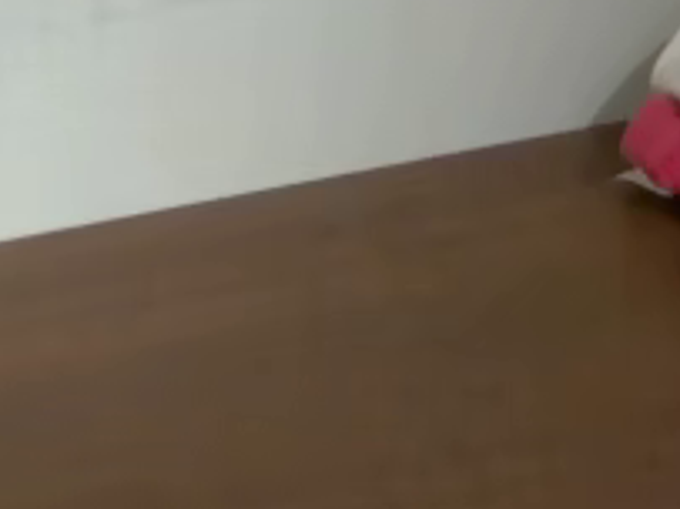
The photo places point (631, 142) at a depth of 56.6 cm.
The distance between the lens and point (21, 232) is 61.9 cm.
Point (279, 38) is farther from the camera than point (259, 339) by 12.4 cm.
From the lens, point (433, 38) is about 62.9 cm away.
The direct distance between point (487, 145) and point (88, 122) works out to 22.9 cm.
